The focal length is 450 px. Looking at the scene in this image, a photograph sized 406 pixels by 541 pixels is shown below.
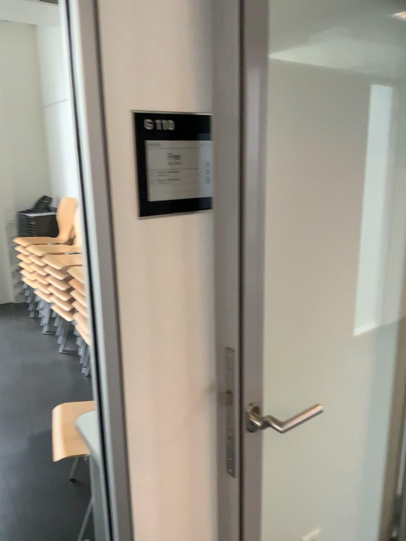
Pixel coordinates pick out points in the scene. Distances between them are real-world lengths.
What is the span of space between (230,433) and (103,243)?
0.53 meters

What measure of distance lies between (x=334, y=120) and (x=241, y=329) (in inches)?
25.9

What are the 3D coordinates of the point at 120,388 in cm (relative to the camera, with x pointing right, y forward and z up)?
(-18, 102, -28)

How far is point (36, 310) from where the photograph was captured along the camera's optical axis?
247 cm

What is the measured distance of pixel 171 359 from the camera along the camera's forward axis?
3.50 feet

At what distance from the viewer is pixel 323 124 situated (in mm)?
1215

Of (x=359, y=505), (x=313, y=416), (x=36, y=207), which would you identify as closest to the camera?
(x=313, y=416)

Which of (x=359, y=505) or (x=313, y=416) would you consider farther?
(x=359, y=505)

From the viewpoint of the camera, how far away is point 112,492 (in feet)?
3.50

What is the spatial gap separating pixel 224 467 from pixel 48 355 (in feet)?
5.79

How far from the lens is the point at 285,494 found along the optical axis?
1.43 meters

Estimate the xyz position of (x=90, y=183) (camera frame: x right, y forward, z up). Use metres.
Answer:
(-0.22, 0.88, 0.16)

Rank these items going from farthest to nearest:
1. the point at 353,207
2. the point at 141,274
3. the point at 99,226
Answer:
1. the point at 353,207
2. the point at 141,274
3. the point at 99,226

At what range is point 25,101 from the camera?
91.3 inches

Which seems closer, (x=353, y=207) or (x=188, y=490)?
(x=188, y=490)

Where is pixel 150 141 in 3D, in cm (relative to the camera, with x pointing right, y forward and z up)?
(-11, 93, 25)

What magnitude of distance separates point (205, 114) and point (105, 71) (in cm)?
23

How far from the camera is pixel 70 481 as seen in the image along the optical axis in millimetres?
2299

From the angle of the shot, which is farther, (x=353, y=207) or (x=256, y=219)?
(x=353, y=207)

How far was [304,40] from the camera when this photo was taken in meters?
1.12

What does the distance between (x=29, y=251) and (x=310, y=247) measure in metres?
1.70

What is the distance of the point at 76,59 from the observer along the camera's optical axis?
32.7 inches

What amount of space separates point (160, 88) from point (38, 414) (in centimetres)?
241
